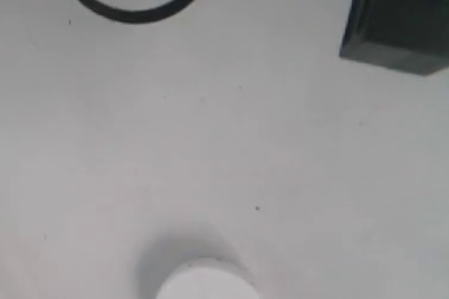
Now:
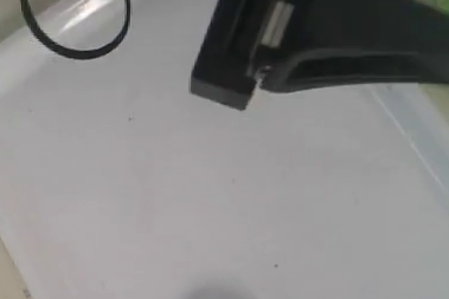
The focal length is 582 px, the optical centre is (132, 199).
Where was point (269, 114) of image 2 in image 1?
[249, 6]
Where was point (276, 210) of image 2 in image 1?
[258, 137]
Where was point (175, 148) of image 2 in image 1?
[127, 58]
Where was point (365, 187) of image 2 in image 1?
[374, 102]
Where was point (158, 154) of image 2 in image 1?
[105, 66]
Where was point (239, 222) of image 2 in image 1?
[210, 154]
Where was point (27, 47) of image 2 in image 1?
out of view
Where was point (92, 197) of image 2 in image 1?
[24, 126]
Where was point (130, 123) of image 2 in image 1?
[68, 26]
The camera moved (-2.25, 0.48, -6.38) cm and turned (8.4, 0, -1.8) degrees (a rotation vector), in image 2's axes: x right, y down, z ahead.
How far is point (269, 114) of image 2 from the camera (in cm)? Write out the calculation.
Same point in image 1: (249, 6)
Lens distortion: small
With the camera's turn undone = (249, 6) rotated by (-8.4, 0, 1.8) degrees = (249, 101)
Parallax in x = 249 - 269 = -20 px
Pixels from centre = 249 - 132 = 117 px
Depth = (focal length * move right - pixels from centre * move ahead) / parallax = (582 * (-2.25) - 117 * (-6.38)) / (-20) = (-1309.5 - (-746.46)) / (-20) = -563.04 / (-20) = 28.2 cm
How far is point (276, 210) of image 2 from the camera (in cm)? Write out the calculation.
Same point in image 1: (258, 137)
Lens distortion: small
With the camera's turn undone = (258, 137) rotated by (-8.4, 0, 1.8) degrees = (258, 227)
Parallax in x = 258 - 276 = -18 px
Pixels from centre = 258 - 132 = 126 px
Depth = (focal length * move right - pixels from centre * move ahead) / parallax = (582 * (-2.25) - 126 * (-6.38)) / (-18) = (-1309.5 - (-803.88)) / (-18) = -505.62 / (-18) = 28.1 cm
